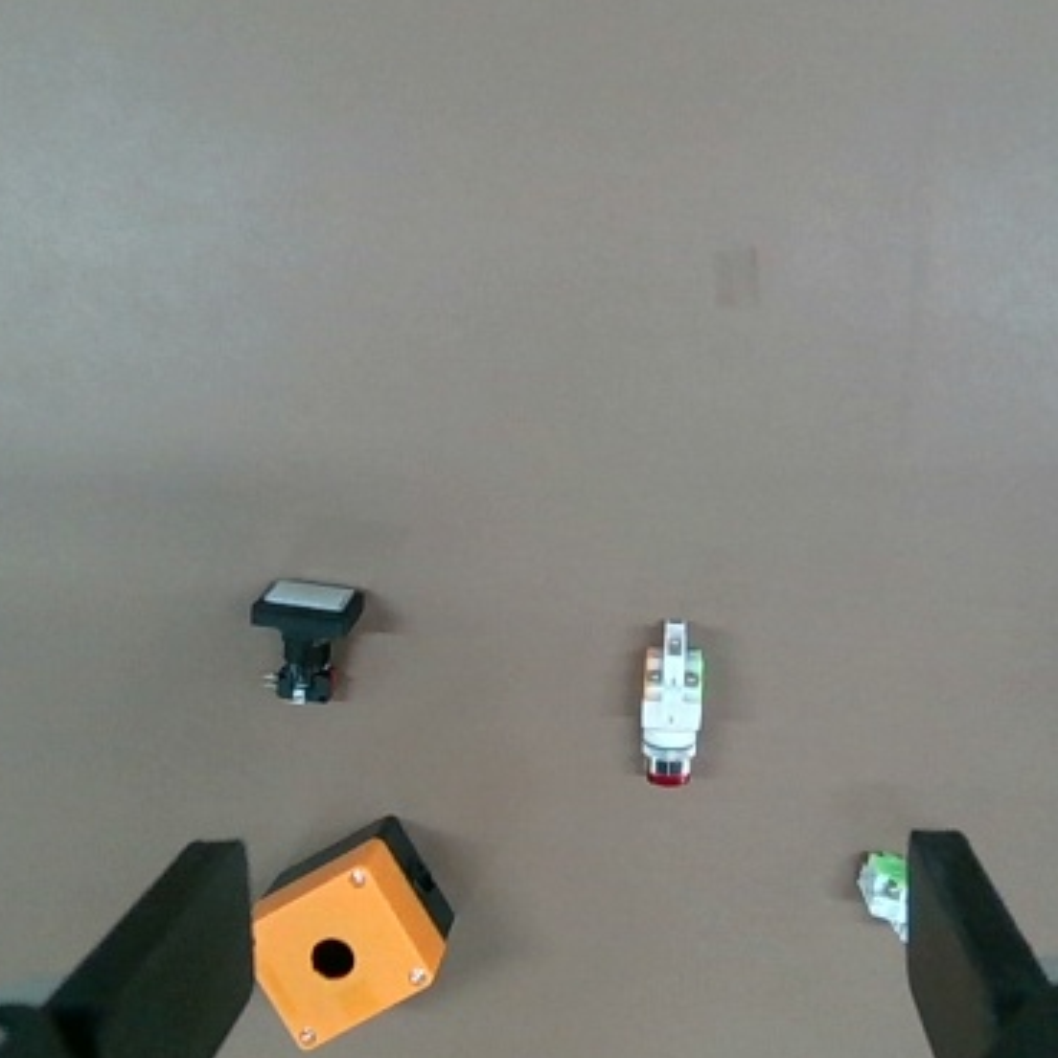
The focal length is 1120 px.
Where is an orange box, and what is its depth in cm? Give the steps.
Position in the image: (352, 930)
Edges: (306, 864), (390, 1008)
Apparent span = √((390 − 306)² + (1008 − 864)²) = 167 px
Real span ≈ 8.3 cm
Distance = focal length × real span / apparent span = 1120 × 8.3 / 167 = 55.7 cm
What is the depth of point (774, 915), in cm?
61.4
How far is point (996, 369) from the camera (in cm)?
58.8
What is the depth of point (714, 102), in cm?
57.5
